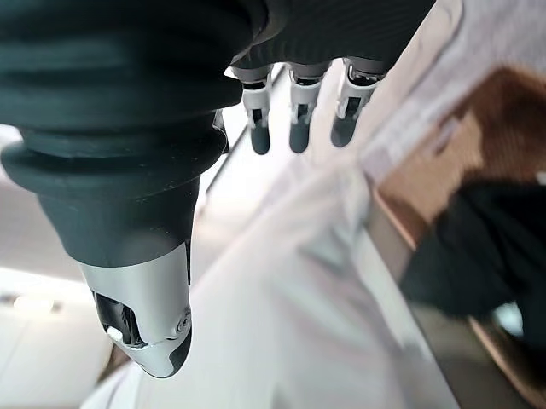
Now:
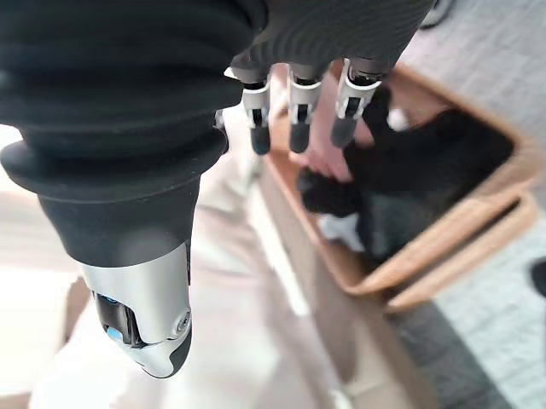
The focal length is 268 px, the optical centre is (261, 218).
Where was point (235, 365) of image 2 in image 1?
out of view
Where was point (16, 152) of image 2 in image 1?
on the gripper
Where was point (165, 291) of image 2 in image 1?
on the gripper
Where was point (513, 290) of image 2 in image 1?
out of view
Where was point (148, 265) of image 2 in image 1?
on the gripper
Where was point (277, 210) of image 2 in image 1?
[395, 257]
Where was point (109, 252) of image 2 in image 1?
on the gripper
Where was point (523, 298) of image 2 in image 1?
out of view
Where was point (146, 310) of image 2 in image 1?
on the gripper
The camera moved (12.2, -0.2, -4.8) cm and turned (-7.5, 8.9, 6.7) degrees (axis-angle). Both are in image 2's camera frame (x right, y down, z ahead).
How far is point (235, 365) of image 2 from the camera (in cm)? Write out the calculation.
Match in image 1: out of view, so can't triangulate
Depth ≈ 35.3 cm
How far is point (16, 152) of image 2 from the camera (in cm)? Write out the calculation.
Match in image 1: it moves with the camera, so can't triangulate
Depth ≈ 5.1 cm
